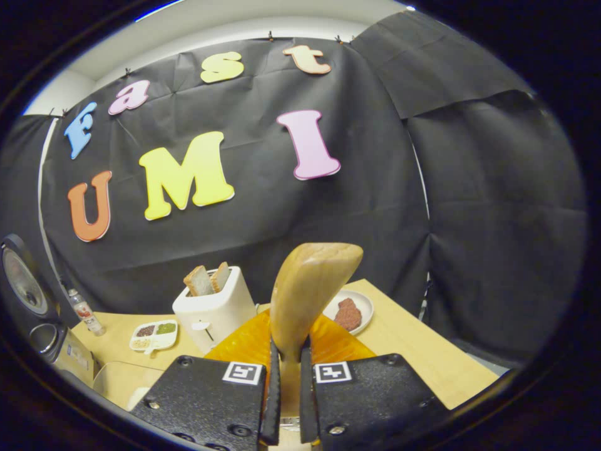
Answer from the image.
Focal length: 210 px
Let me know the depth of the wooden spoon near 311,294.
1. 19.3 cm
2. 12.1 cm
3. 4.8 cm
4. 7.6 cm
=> 4
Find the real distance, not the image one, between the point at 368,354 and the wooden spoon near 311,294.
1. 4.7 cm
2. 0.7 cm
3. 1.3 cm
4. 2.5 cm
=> 1
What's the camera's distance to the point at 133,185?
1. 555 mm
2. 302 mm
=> 1
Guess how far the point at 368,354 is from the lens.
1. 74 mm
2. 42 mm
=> 1
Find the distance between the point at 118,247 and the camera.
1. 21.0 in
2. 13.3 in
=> 1
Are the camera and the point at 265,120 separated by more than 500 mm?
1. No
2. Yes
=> 2
